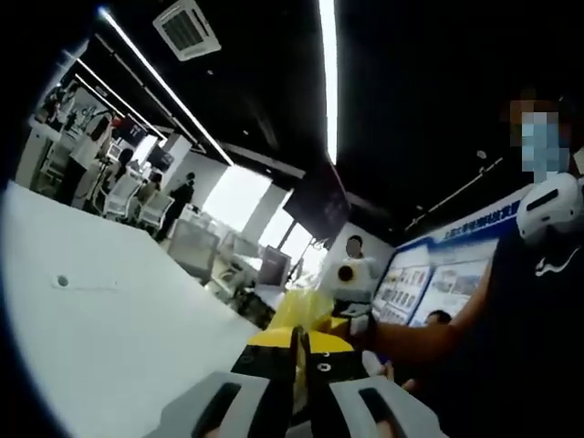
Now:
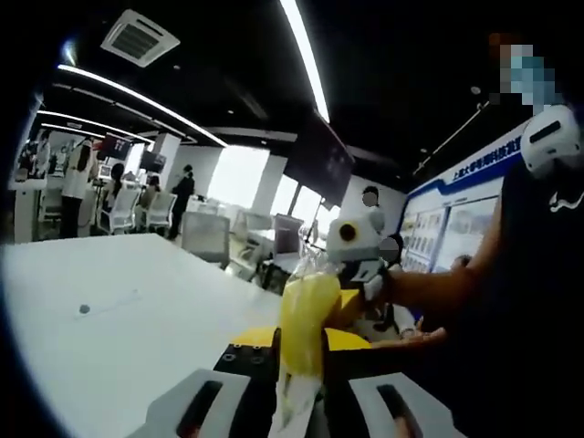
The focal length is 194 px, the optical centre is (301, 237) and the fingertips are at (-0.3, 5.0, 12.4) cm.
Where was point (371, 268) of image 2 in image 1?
[360, 309]
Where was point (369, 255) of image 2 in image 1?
[360, 298]
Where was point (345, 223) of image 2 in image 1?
[344, 264]
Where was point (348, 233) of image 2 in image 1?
[346, 274]
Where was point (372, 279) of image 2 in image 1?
[360, 316]
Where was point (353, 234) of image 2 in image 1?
[351, 276]
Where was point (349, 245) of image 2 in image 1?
[344, 286]
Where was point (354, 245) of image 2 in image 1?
[350, 286]
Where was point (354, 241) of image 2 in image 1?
[350, 282]
